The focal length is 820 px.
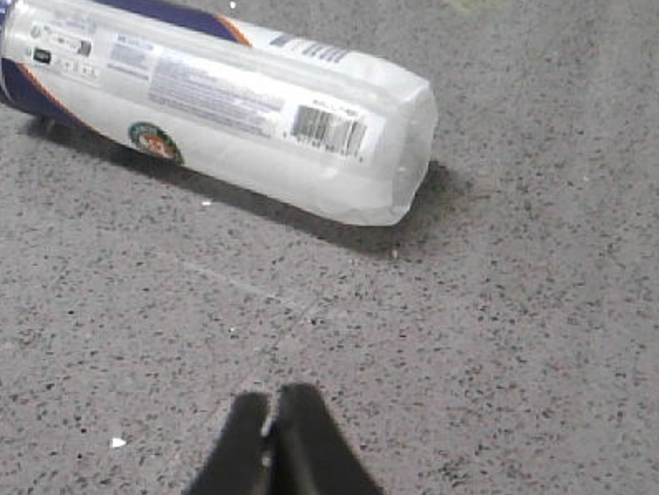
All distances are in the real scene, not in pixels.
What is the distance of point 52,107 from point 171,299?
0.408 feet

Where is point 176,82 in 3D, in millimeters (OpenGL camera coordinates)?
(-68, 74, -361)

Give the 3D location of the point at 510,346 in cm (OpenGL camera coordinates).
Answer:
(7.2, -4.0, -33.6)

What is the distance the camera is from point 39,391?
30.9 cm

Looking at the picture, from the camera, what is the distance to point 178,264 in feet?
1.178

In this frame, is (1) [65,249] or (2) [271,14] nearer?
(1) [65,249]

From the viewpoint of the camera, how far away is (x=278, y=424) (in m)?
0.100

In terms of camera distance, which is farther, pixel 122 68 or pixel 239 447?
pixel 122 68

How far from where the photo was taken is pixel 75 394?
0.309 meters

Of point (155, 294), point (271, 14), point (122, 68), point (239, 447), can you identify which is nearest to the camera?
point (239, 447)

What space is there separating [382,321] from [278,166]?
7.9 cm

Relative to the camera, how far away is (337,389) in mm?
317

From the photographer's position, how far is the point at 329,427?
0.101m

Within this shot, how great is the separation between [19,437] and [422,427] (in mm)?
148

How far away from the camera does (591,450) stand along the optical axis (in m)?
0.303

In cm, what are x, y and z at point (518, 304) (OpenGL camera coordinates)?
(7.9, -2.4, -35.1)

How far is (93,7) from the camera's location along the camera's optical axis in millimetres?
380

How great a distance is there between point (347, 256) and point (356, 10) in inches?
8.78

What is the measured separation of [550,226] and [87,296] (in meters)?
0.212

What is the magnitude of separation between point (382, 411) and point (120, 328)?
11.2 cm

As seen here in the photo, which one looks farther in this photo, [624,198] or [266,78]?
[624,198]

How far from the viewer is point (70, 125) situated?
397 millimetres

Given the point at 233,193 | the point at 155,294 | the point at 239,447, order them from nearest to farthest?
the point at 239,447 < the point at 155,294 < the point at 233,193
